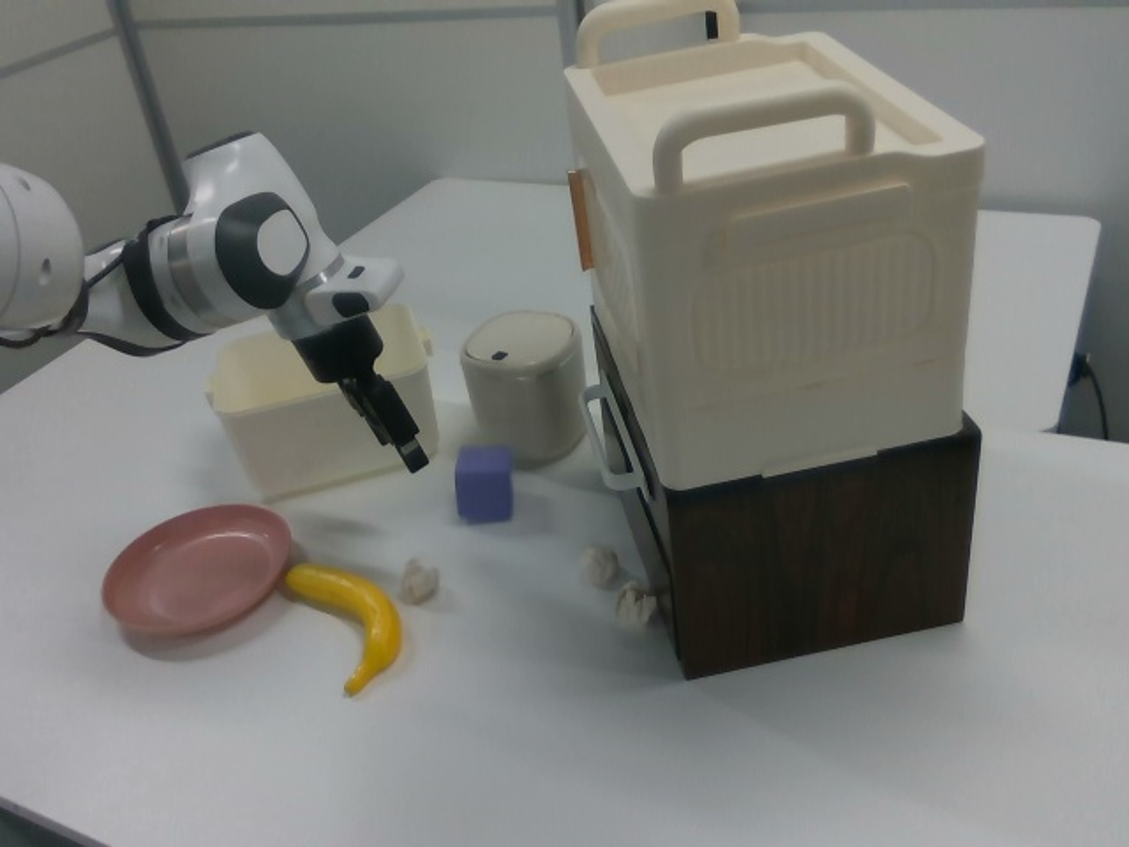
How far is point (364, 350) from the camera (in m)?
1.003
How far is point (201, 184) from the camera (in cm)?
88.5
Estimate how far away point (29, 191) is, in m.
0.650
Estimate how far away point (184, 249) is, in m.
0.849
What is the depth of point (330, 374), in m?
1.003
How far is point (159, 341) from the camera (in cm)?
90.1
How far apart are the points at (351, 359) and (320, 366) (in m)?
0.031
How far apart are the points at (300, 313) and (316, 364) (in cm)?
5.8
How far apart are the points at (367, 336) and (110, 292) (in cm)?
23.2
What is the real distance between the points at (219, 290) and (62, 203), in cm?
18.2
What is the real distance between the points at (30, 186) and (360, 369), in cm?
38.7
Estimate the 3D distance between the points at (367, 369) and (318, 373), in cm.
4.6
